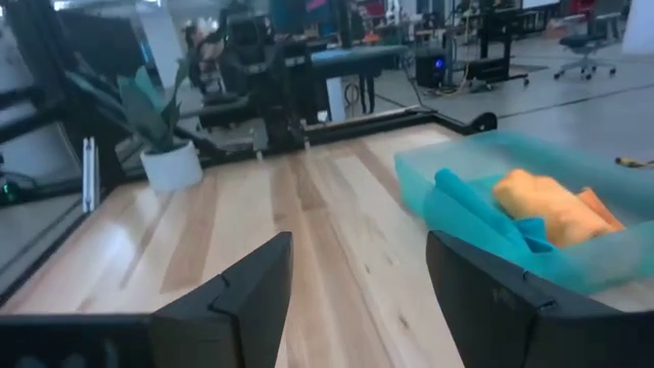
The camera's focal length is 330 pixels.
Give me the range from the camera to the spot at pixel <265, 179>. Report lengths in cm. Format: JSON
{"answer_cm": 61.6}
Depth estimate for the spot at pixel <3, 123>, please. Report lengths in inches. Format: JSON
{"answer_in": 22.0}
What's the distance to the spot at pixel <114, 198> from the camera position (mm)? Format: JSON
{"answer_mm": 630}
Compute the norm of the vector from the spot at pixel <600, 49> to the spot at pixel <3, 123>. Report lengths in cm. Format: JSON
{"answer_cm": 642.1}
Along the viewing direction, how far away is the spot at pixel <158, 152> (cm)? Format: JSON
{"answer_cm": 63.6}
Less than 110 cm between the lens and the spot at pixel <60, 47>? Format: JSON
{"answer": true}
